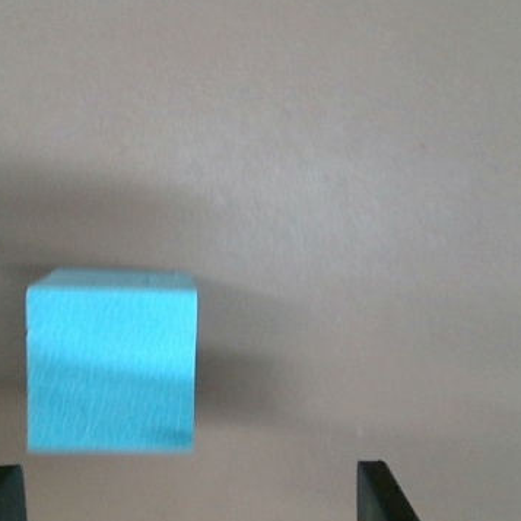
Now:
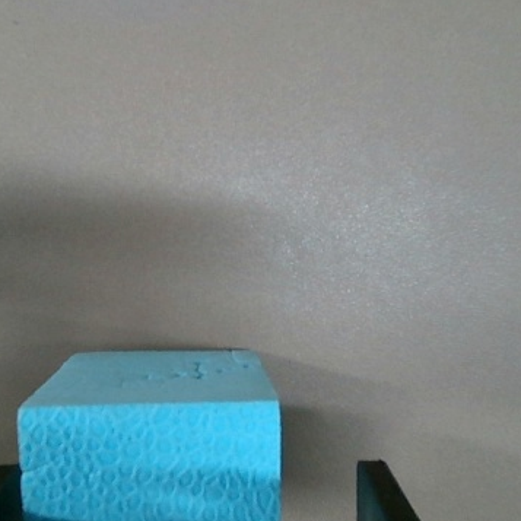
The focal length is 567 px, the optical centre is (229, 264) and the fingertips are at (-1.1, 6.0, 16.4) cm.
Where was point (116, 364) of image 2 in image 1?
[89, 274]
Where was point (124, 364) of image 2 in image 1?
[95, 275]
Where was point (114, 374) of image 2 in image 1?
[88, 279]
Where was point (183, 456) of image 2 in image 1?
[140, 322]
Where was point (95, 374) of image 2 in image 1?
[77, 277]
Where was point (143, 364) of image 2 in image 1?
[109, 275]
